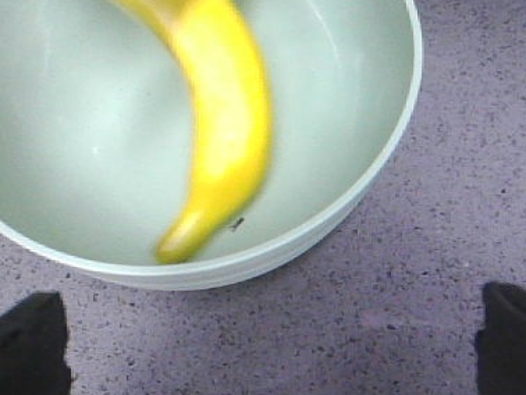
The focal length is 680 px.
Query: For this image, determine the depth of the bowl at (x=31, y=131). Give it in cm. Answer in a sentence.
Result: Judging by eye, the bowl at (x=31, y=131) is 31.0 centimetres from the camera.
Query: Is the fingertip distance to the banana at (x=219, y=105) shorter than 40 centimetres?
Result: Yes.
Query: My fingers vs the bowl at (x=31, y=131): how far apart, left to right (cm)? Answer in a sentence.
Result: Seen from the wrist camera, the bowl at (x=31, y=131) is offset from the fingertips by 10.3 centimetres left.
